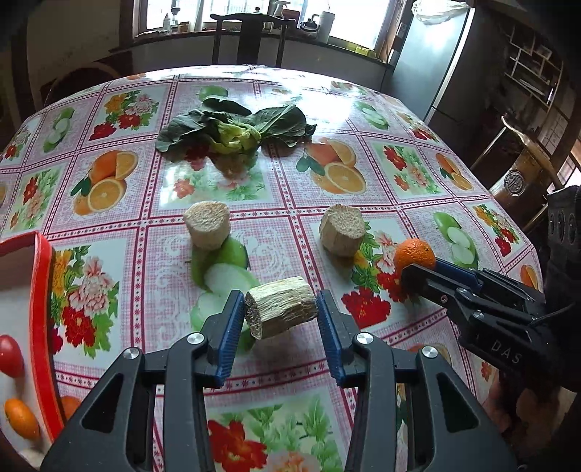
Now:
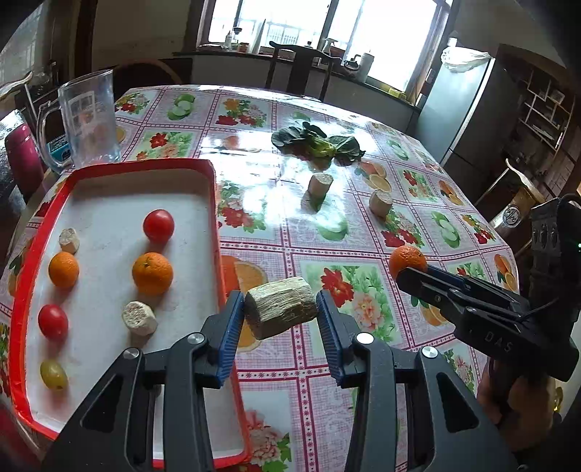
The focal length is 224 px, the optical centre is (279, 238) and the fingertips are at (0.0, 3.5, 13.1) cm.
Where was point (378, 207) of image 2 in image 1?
[337, 244]
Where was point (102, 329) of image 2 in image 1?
out of view
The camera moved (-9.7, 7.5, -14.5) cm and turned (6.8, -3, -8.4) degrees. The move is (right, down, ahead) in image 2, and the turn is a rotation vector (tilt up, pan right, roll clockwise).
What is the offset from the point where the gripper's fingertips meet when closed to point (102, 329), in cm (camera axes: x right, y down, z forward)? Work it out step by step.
In image 1: out of view, so can't triangulate
Depth ≈ 12.9 cm
Right of the camera ≈ -14.4 cm
Down from the camera ≈ 7.4 cm
Offset = (right, down, depth) − fingertips = (-14.4, 7.4, 12.9) − (0.0, 3.5, 13.1) = (-14.4, 3.9, -0.2) cm
Is that point where the fingertips would close? no
